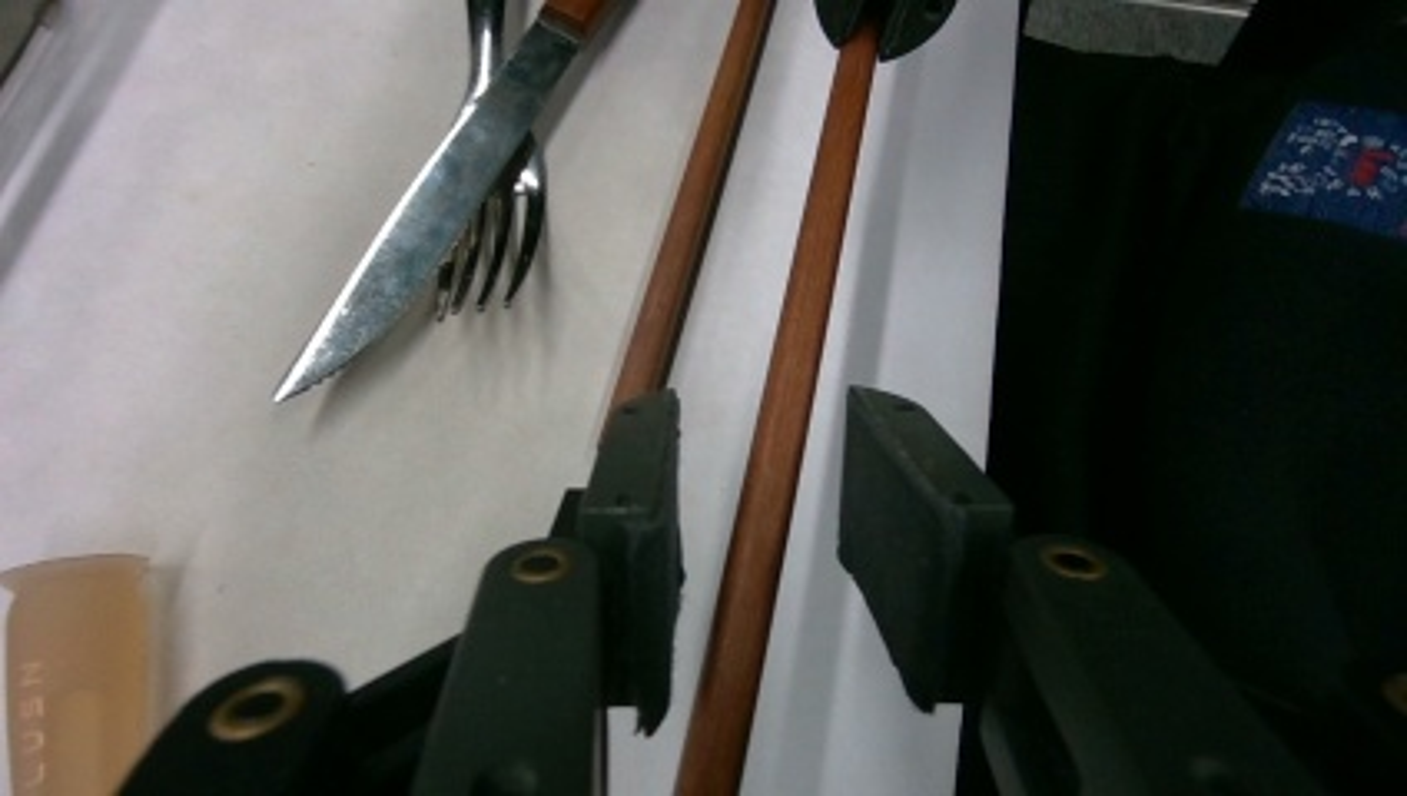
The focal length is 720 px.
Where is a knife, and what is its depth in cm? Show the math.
Location: (456, 177)
Opposite edges: (415, 183), (464, 217)
Size in the image = √((464 - 415)² + (217 - 183)²) = 60 px
True size ≈ 1.4 cm
Distance = focal length × true size / size in the image = 720 × 1.4 / 60 = 16.8 cm
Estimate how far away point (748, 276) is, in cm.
16.1
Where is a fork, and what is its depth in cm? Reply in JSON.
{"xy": [482, 247], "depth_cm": 16.1}
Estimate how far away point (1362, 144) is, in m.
0.21
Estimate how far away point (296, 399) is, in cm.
15.2
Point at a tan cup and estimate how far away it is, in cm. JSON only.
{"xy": [74, 658], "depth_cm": 12.2}
